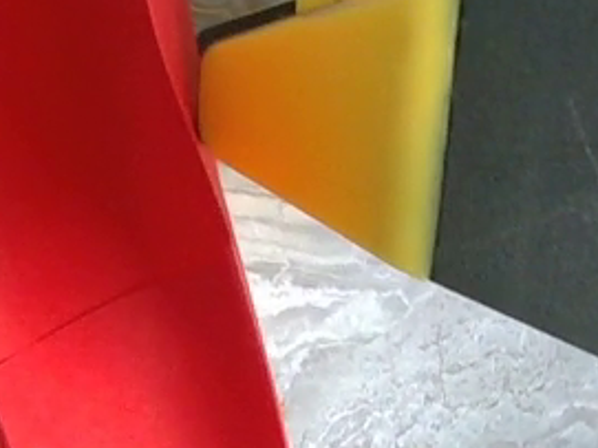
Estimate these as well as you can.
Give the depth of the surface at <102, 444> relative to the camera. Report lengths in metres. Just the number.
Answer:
0.147
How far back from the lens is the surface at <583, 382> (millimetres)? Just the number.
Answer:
345
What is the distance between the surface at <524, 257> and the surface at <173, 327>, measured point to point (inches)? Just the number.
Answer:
2.6
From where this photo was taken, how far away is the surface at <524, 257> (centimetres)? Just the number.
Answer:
10.7
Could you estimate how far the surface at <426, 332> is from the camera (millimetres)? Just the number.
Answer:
248
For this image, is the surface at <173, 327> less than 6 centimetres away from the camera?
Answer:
No
